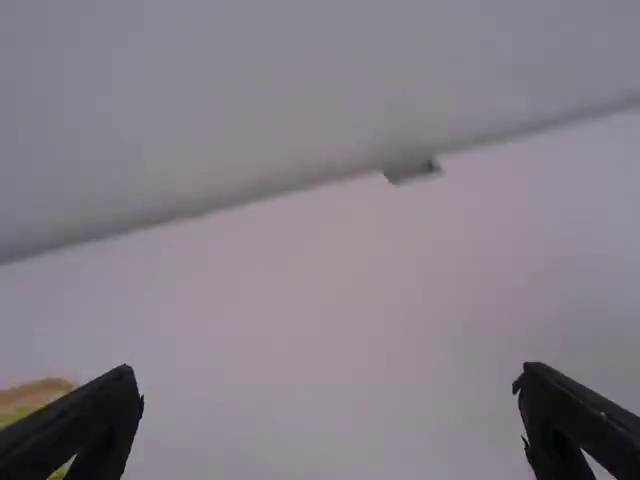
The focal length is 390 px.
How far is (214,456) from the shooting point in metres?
0.28

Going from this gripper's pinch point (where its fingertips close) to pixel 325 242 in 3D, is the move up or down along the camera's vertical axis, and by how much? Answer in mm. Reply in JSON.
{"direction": "up", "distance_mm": 36}

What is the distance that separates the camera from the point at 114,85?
0.35 meters

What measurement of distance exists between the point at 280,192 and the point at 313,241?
0.345 feet

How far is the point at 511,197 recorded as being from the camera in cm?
42.9

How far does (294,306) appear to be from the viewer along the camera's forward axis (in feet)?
1.18

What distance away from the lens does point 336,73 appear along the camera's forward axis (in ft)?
1.31

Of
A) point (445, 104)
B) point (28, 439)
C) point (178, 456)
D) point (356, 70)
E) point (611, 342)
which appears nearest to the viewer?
point (28, 439)

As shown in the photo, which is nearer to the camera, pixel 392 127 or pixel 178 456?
pixel 178 456

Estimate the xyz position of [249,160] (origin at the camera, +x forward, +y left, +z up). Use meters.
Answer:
(0.444, 0.090, 0.095)

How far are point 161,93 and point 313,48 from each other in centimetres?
15.2

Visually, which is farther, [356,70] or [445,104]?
[445,104]

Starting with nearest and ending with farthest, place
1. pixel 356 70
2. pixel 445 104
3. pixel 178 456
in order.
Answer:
pixel 178 456
pixel 356 70
pixel 445 104

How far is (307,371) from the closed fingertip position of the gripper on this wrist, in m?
0.23

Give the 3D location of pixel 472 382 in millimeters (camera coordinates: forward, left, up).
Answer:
(297, -110, -106)

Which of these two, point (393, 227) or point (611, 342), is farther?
point (393, 227)

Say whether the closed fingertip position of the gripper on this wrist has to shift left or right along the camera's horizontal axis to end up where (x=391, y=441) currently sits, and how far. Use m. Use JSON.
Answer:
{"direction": "right", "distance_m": 0.044}

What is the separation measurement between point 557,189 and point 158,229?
0.45 meters

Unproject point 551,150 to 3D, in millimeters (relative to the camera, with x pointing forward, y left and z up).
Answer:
(479, -275, 115)

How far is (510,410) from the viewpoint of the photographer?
28.1 cm

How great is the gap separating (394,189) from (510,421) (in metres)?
0.27

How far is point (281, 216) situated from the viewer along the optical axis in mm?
442

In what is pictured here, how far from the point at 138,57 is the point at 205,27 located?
6.5 cm

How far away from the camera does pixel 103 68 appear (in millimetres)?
341

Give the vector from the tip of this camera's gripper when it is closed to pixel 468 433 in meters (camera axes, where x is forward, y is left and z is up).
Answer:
(0.178, -0.098, -0.099)

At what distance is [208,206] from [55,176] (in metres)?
0.16

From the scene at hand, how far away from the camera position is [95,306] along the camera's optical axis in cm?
37.8
